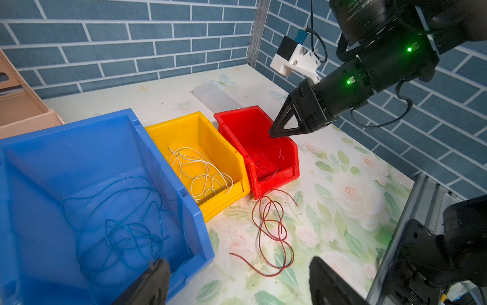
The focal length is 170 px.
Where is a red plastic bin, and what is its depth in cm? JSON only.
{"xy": [269, 155], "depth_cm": 40.1}
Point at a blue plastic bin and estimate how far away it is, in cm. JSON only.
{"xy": [66, 161], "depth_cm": 24.3}
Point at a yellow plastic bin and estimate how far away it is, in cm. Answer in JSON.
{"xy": [190, 130], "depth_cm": 35.0}
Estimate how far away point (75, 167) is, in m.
0.26
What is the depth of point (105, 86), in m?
0.49
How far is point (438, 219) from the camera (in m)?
0.40
